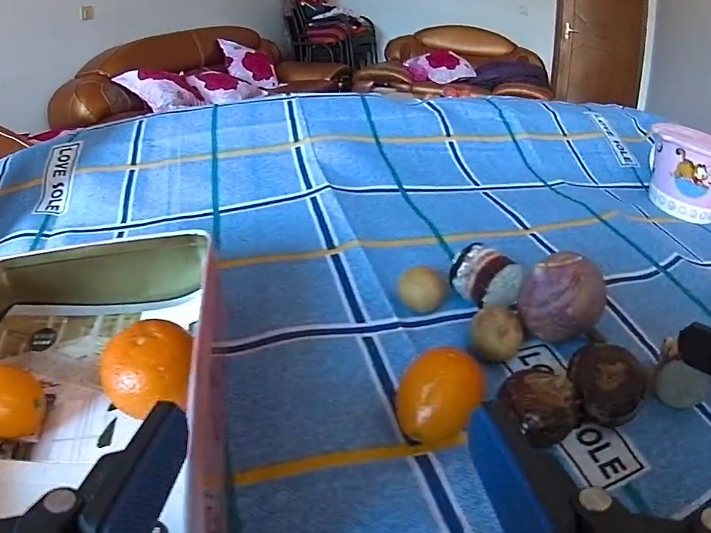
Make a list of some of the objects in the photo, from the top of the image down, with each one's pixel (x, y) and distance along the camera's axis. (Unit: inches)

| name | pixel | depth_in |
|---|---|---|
| brown leather sofa | [478, 45] | 127.2 |
| pink floral pillow | [442, 66] | 119.9 |
| pink floral pillow | [253, 66] | 110.6 |
| pink floral pillow | [213, 86] | 91.6 |
| pink floral pillow | [161, 91] | 78.4 |
| brown leather sofa | [91, 98] | 77.9 |
| small round potato | [422, 289] | 9.5 |
| purple onion | [564, 294] | 7.8 |
| small round potato | [497, 335] | 8.1 |
| orange fruit | [147, 362] | 6.6 |
| dark brown dried fruit | [612, 384] | 6.7 |
| orange fruit | [438, 393] | 6.6 |
| dark brown dried fruit | [542, 401] | 6.5 |

